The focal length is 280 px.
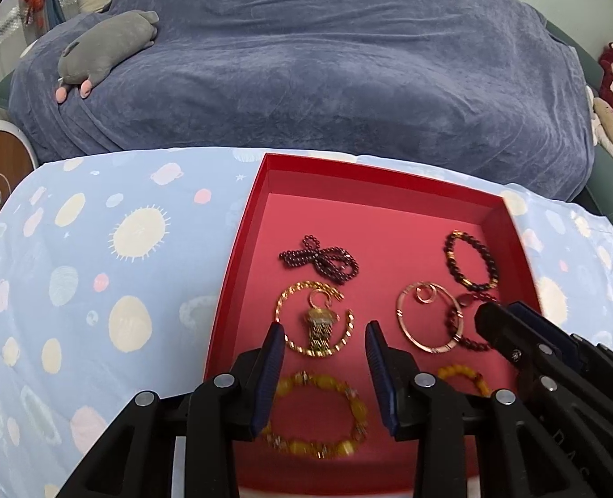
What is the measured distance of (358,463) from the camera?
14.0 centimetres

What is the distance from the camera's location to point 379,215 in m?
0.259

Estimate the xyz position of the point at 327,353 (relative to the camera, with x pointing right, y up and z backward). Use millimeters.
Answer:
(14, -73, -182)

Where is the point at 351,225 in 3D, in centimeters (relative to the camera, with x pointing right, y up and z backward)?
(4.1, 2.2, -25.0)

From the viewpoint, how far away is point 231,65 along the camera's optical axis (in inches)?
23.17

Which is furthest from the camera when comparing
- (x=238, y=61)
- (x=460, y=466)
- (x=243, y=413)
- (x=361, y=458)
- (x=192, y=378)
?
(x=238, y=61)

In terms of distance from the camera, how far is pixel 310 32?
73.2cm

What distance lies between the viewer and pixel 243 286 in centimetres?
20.3

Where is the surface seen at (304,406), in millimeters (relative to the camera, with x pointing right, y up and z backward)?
(-3, -106, -164)

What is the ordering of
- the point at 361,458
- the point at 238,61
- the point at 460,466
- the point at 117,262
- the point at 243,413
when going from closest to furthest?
the point at 460,466, the point at 243,413, the point at 361,458, the point at 117,262, the point at 238,61

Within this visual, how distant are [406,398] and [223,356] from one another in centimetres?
12.2

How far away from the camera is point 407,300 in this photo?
21.4cm

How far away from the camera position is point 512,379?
0.171 meters

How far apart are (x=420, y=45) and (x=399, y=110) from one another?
1.318ft

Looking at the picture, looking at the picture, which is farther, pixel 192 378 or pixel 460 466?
pixel 192 378

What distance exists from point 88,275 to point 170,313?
0.353ft

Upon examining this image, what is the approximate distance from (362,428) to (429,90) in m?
0.766

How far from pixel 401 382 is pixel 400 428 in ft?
0.057

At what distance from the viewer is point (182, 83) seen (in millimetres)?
578

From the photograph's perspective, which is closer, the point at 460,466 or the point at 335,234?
the point at 460,466

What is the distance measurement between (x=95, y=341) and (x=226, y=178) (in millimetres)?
208

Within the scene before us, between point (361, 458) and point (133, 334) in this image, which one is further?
point (133, 334)

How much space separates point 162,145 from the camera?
0.677m
